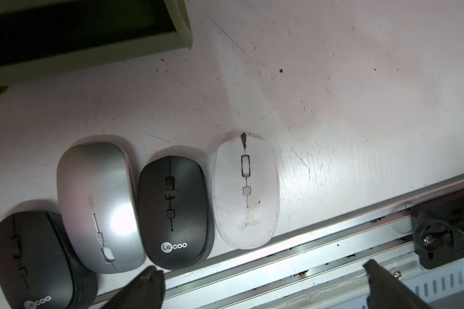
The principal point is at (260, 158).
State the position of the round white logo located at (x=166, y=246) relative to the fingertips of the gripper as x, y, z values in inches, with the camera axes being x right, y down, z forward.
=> (-3.1, 0.7, 3.2)
